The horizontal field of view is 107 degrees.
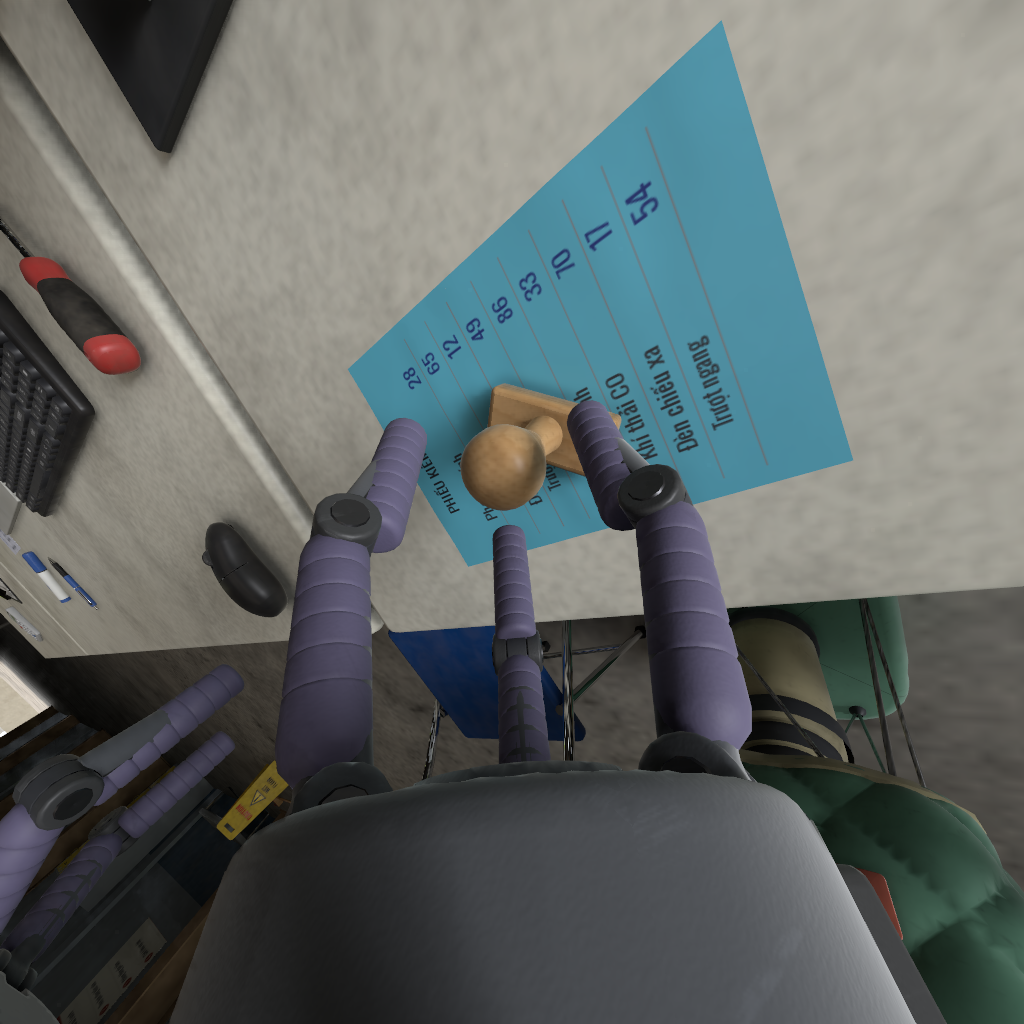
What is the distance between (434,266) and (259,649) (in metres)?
3.243

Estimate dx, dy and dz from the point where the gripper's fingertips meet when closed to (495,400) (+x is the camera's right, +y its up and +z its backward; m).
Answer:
(-0.005, 0.045, -0.050)

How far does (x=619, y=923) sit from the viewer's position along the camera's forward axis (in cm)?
2.7

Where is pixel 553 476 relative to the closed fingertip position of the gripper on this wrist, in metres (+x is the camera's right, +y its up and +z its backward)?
(0.026, 0.011, -0.074)

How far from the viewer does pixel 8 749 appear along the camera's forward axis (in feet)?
53.214

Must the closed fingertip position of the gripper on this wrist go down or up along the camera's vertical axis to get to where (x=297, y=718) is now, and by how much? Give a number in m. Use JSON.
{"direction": "down", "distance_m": 0.039}

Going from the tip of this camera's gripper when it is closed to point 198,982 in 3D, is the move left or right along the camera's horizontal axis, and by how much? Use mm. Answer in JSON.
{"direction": "left", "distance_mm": 25}

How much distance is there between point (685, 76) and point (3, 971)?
37.5cm

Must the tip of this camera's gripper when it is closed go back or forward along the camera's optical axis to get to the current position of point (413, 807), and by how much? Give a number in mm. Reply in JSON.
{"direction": "back", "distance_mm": 96}

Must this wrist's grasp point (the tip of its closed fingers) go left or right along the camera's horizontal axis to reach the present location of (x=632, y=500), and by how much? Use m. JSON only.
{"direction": "right", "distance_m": 0.029}

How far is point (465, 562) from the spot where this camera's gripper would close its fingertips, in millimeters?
145

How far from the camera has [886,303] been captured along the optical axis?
0.406 ft

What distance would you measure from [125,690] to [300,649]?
30.448 ft

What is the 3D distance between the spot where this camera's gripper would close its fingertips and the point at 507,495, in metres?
0.004

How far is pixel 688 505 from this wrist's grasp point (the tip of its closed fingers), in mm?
66

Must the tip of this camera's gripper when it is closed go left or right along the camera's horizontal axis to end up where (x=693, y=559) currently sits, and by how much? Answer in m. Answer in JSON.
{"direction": "right", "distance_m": 0.036}

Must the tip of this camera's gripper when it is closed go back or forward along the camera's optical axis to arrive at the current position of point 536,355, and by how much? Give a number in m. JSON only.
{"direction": "forward", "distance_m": 0.049}

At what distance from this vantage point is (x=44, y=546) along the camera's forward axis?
2.550 ft

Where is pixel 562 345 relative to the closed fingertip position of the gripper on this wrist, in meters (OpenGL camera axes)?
(0.026, 0.067, -0.042)

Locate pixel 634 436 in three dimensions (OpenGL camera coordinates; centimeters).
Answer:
(5.7, 3.5, -17.7)
